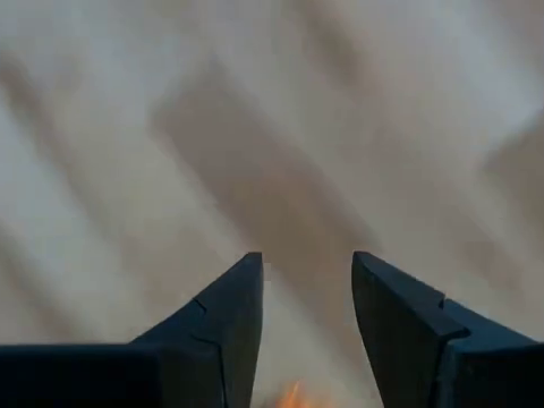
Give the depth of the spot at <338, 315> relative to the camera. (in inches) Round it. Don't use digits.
six inches

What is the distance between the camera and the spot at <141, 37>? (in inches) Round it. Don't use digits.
six inches

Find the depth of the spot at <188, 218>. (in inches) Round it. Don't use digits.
six inches

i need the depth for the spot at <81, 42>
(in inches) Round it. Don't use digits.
six inches

